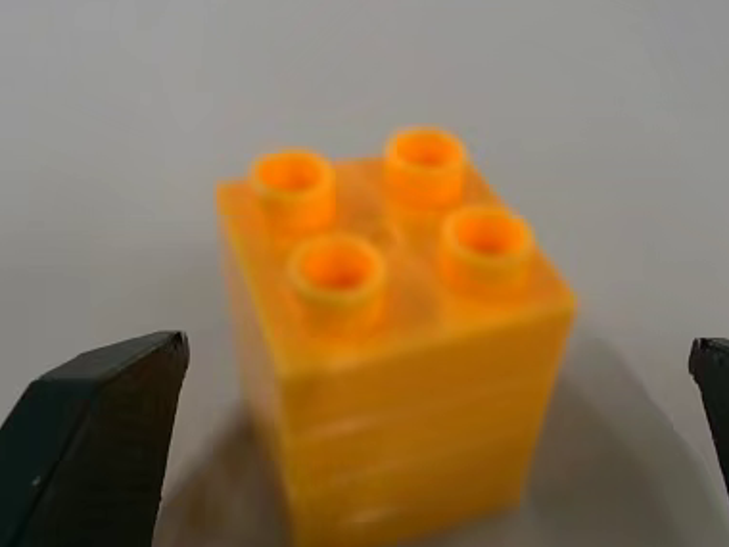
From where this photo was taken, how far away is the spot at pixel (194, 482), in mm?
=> 110 mm
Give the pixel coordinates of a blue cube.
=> can't see any blue cube
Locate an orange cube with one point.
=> (394, 336)
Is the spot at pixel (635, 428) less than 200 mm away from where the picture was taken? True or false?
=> true
